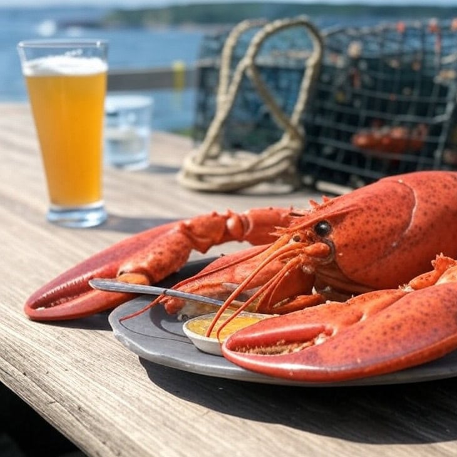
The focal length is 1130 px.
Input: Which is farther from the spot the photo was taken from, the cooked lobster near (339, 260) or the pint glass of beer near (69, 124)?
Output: The pint glass of beer
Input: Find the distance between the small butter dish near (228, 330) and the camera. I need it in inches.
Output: ~26.8 in
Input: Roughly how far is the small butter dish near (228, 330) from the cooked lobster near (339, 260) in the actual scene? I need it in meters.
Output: ~0.120 m
